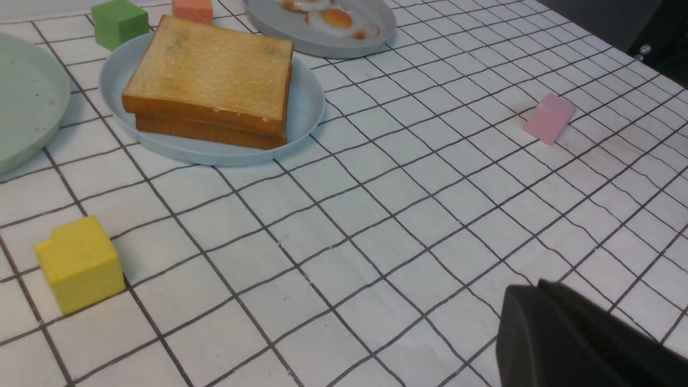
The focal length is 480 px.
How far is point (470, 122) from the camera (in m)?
0.520
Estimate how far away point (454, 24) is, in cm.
70.3
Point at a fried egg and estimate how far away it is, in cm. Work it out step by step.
Pixel: (337, 22)
Opposite edges: (306, 18), (377, 25)
Span in pixels = sqrt((377 - 306)**2 + (25 - 18)**2) = 71 px
True span ~ 9.3 cm
Depth = focal length * true span / span in pixels = 480 * 9.3 / 71 = 62.9 cm
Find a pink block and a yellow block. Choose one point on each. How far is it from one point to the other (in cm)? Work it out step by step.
Pink block: pixel (555, 110), depth ~ 50.0 cm
Yellow block: pixel (77, 253), depth ~ 26.4 cm
Gap across the image ~ 37.9 cm
Depth gap = 50.0 - 26.4 = 23.6 cm
Straight-line distance = sqrt(gap across the image**2 + depth gap**2) = sqrt(37.9**2 + 23.6**2) = 44.6 cm
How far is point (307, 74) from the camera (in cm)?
48.3
